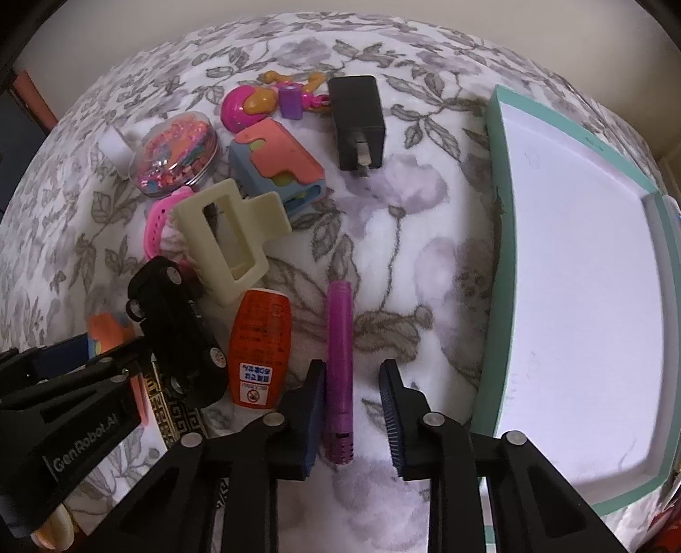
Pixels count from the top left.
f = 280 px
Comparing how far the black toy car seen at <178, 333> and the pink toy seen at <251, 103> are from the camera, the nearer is the black toy car.
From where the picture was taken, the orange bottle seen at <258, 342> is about 0.108m away.
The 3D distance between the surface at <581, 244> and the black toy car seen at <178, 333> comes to 0.244m.
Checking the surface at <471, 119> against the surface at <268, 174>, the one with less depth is the surface at <268, 174>.
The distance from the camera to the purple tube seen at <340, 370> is 0.109m.
